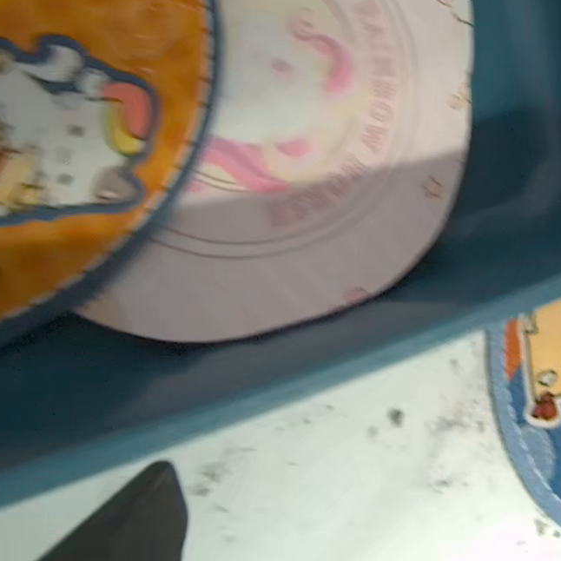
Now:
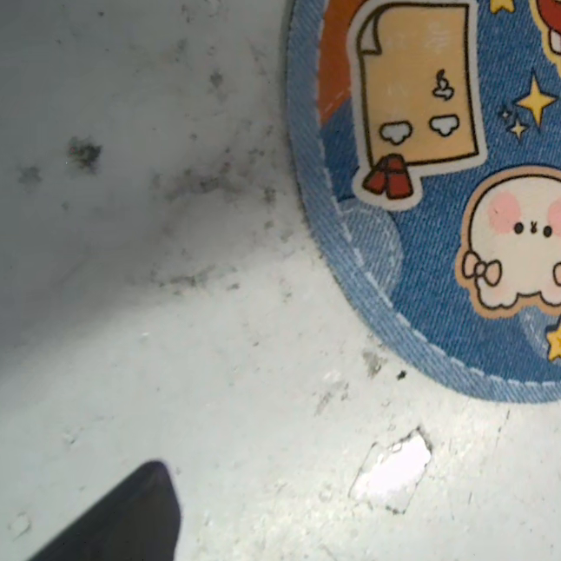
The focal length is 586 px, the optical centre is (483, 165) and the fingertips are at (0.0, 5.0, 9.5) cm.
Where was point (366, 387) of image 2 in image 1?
[537, 543]
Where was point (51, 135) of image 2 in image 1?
[382, 407]
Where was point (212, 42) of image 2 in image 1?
[451, 343]
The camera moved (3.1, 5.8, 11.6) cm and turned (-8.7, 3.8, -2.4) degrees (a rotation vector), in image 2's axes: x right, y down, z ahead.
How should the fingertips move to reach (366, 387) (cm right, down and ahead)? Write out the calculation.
In image 1: (537, 543)
Lens distortion: small
Corrected for the turn = (537, 543) rotated by (8.7, -3.8, 2.4) degrees = (482, 428)
Parallax in x = 482 - 366 = 116 px
Pixels from centre = 482 - 483 = -1 px
Depth = (focal length * move right - pixels from centre * move ahead) / parallax = (586 * 3.1 - (-1) * 11.6) / 116 = (1816.6 - (-11.6)) / 116 = 1828.2 / 116 = 15.8 cm
Right of the camera ≈ -3.1 cm
Down from the camera ≈ 5.6 cm
From the fingertips = (right, down, depth) - fingertips = (-3.1, 5.6, 15.8) - (0.0, 5.0, 9.5) = (-3.1, 0.6, 6.3) cm
Between the fingers? no
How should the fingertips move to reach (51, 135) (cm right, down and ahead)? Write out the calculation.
In image 1: (382, 407)
Lens distortion: small
Corrected for the turn = (382, 407) rotated by (8.7, -3.8, 2.4) degrees = (339, 306)
Parallax in x = 339 - 51 = 288 px
Pixels from centre = 339 - 483 = -144 px
Depth = (focal length * move right - pixels from centre * move ahead) / parallax = (586 * 3.1 - (-144) * 11.6) / 288 = (1816.6 - (-1670.4)) / 288 = 3487 / 288 = 12.1 cm
Right of the camera = (x - centre x) * depth / focal length = (51 - 483) * 12.1 / 586 = -8.9 cm
Down from the camera = (y - centre y) * depth / focal length = (135 - 165) * 12.1 / 586 = -0.6 cm
From the fingertips = (right, down, depth) - fingertips = (-8.9, -0.6, 12.1) - (0.0, 5.0, 9.5) = (-8.9, -5.6, 2.6) cm
Between the fingers? no
